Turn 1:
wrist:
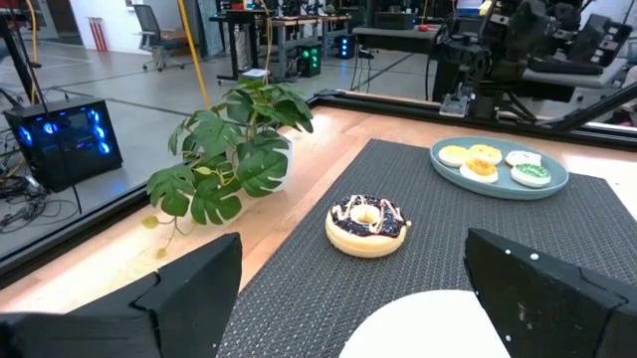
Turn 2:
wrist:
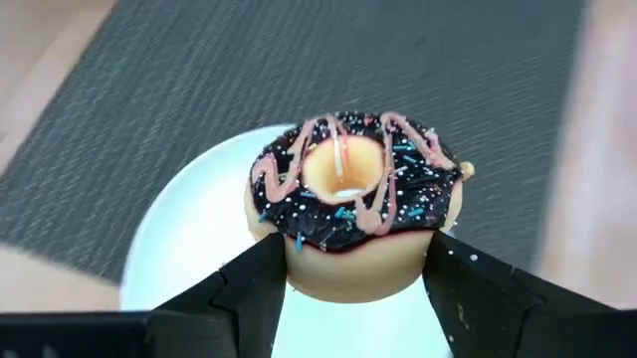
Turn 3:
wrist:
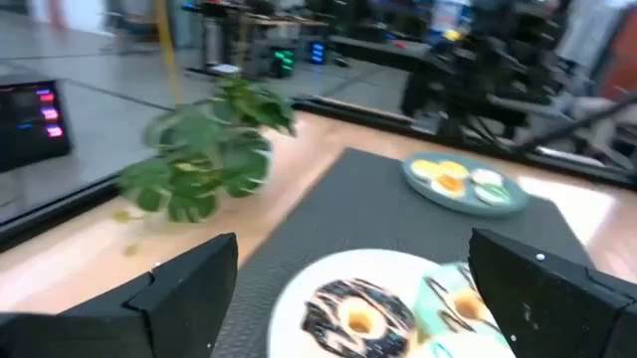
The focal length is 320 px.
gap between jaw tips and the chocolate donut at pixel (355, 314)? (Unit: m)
Approximately 0.144 m
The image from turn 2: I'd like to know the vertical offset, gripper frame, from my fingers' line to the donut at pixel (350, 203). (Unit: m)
0.016 m up
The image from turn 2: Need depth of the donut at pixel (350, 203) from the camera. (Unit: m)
Approximately 0.098 m
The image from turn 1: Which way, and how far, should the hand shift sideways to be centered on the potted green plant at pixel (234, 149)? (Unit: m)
0.105 m left
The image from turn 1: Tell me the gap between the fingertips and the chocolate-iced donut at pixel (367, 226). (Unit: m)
Approximately 0.212 m
